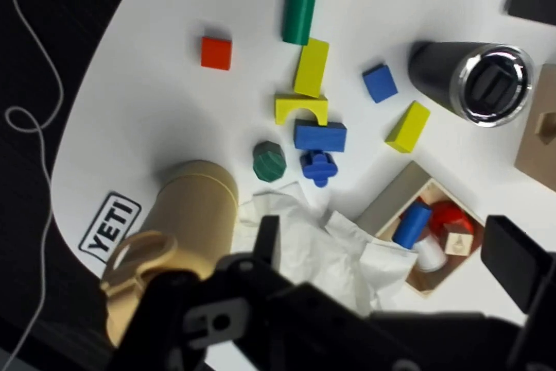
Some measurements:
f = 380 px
In this image, the depth of the green cylinder is roughly 0.407m.
The physical width of the red-orange cube comes out to 0.032m.
